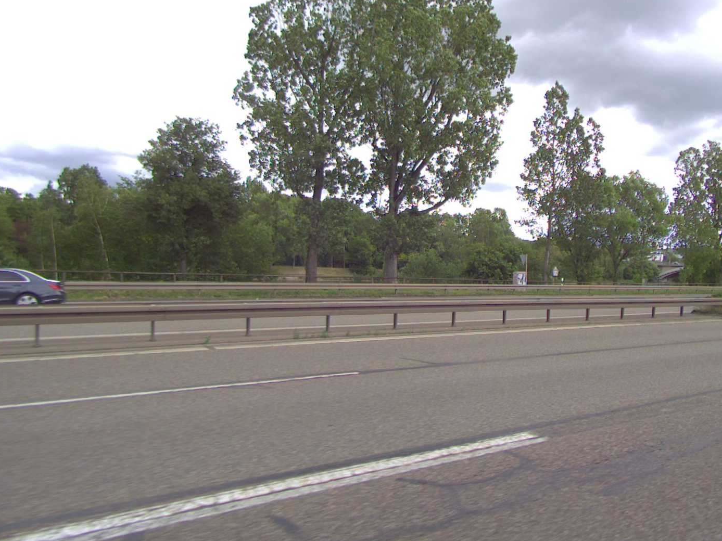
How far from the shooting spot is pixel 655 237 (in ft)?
201

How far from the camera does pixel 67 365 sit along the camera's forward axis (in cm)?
759

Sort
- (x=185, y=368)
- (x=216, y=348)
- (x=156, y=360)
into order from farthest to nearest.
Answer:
(x=216, y=348)
(x=156, y=360)
(x=185, y=368)

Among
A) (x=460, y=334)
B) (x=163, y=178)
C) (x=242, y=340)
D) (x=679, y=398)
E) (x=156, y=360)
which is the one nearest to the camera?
(x=679, y=398)

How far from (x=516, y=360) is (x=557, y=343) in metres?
2.75

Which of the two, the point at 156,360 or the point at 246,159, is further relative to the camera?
the point at 246,159

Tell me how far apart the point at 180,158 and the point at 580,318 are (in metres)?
25.9

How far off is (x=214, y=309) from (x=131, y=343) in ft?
5.96

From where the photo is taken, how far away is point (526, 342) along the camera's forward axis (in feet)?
35.6

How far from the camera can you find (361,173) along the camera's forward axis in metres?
44.2

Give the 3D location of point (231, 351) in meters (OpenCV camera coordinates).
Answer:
(-2.25, 1.38, 9.10)

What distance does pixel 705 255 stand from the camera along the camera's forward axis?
66713 millimetres

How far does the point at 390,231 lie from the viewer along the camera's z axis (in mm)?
38513

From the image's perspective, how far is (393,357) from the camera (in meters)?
8.78

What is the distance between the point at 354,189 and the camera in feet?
140

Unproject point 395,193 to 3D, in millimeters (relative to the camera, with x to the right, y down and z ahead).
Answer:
(2730, -5712, 39784)

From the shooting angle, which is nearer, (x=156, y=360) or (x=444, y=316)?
(x=156, y=360)

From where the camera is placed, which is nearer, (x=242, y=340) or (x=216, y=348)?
(x=216, y=348)

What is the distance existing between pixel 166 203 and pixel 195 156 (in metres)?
4.03

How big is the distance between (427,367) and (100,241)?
108ft

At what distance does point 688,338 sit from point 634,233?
51290 millimetres

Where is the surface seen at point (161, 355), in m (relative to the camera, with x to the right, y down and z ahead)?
(-3.29, 1.35, 8.65)

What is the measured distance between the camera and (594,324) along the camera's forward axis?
585 inches
